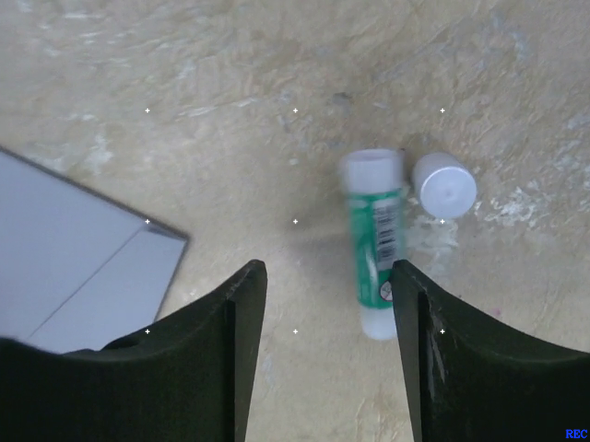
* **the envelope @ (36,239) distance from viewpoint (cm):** 18.5
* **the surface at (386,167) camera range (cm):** 13.8
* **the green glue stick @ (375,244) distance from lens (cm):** 14.6
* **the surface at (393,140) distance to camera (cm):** 14.9
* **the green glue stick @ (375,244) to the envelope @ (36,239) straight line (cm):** 14.8
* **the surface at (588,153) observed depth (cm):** 14.0
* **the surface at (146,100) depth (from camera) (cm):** 15.6
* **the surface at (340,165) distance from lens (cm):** 15.5
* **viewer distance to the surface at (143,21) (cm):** 14.5
